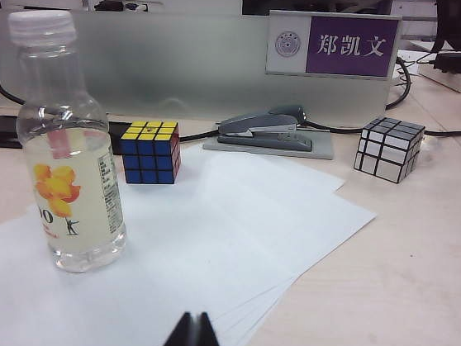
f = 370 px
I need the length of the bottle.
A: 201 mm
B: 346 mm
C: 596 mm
A
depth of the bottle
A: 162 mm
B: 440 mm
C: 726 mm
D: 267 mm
D
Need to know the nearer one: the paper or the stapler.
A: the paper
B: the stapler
A
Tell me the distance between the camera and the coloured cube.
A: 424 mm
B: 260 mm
A
